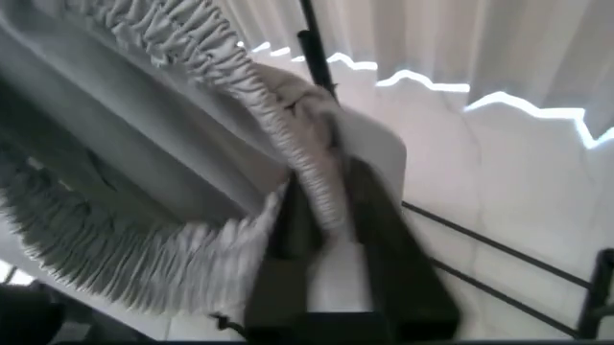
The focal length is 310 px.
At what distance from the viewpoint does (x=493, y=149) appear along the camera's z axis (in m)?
1.130

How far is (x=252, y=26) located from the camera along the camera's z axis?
1761 millimetres

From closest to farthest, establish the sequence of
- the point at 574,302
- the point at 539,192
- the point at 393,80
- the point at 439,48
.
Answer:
the point at 574,302, the point at 539,192, the point at 439,48, the point at 393,80

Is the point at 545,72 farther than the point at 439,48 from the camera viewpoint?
No

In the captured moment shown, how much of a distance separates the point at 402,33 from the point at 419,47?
3.66 inches

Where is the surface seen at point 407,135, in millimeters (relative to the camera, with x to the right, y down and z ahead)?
(425, -150, 1274)

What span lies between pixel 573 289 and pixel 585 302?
0.037 meters

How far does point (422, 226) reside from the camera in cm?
107.1

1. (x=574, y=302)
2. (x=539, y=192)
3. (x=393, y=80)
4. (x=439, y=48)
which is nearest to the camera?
(x=574, y=302)

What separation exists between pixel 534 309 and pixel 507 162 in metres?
0.486

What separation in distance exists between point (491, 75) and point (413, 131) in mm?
345

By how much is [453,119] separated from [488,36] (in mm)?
320

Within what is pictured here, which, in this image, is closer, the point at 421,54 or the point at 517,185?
the point at 517,185

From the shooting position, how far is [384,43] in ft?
4.316

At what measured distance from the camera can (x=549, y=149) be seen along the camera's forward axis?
3.504 ft

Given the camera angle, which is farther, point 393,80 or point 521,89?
point 393,80

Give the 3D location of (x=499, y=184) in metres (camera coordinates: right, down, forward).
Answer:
(0.679, 0.043, 1.067)

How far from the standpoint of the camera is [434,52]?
1.244 metres

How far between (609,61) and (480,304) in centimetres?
81.8

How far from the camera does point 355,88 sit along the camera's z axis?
1485 mm

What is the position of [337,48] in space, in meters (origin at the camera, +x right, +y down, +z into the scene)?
(0.170, -0.630, 1.576)

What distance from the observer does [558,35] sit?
3.042 feet

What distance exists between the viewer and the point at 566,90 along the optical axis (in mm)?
1041
